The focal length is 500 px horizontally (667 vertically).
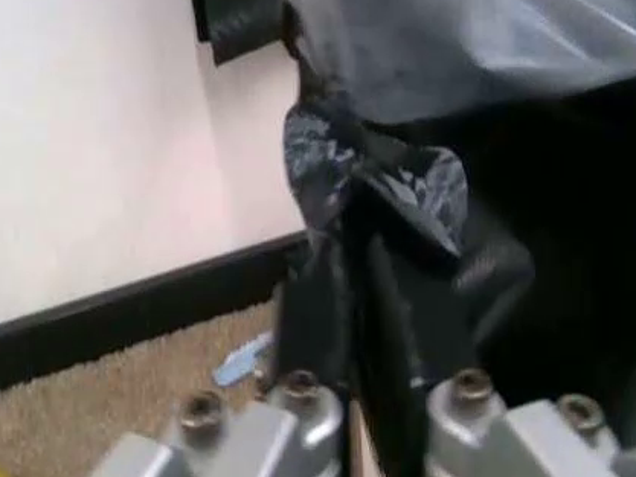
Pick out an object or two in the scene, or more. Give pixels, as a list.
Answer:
- film (385, 313)

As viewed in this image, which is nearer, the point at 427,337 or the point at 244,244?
the point at 427,337

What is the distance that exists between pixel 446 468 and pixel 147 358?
0.419 m

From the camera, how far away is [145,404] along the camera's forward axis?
42.7 centimetres

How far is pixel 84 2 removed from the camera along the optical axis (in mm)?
331

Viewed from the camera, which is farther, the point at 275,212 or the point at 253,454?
the point at 275,212

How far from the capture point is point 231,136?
0.426m

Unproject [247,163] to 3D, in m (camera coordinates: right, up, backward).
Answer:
(-0.063, 0.049, -0.446)

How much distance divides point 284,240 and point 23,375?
10.04 inches

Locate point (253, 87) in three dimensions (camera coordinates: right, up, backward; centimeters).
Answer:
(-5.3, 9.3, -41.5)

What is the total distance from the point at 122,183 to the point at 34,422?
0.170 meters

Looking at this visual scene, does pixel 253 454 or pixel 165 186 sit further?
pixel 165 186

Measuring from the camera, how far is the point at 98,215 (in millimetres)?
401

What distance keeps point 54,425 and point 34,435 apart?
0.015 m

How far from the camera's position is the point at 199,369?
45.7 cm

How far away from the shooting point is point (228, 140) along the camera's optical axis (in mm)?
427

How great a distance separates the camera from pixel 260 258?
1.629 feet

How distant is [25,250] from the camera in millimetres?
385
